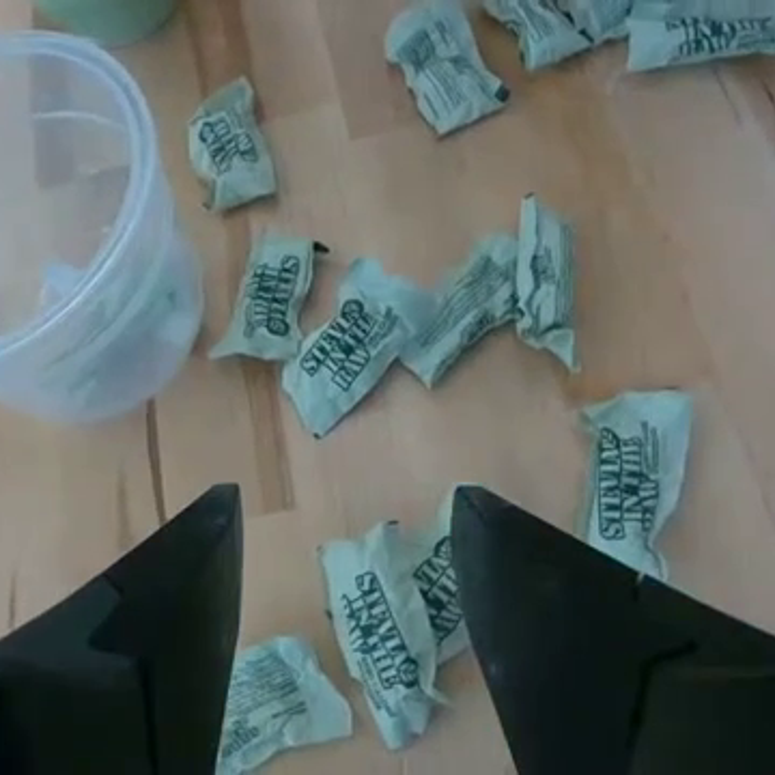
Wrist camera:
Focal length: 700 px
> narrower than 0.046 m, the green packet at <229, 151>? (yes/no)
yes
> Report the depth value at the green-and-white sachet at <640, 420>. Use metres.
0.202
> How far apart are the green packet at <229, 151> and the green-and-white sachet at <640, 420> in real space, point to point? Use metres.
0.175
